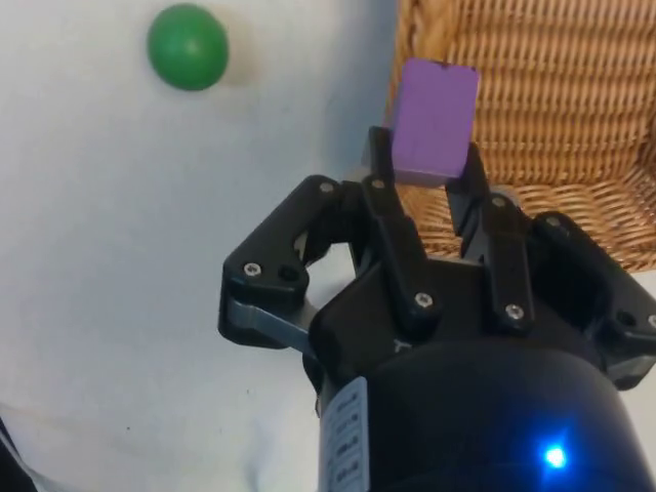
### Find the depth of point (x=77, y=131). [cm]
40

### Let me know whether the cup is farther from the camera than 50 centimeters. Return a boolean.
Cup not found.

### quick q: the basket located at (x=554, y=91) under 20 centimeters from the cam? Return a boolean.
False

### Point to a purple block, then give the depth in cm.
(x=433, y=121), 21 centimeters

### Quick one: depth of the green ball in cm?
32

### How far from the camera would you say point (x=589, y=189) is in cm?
40

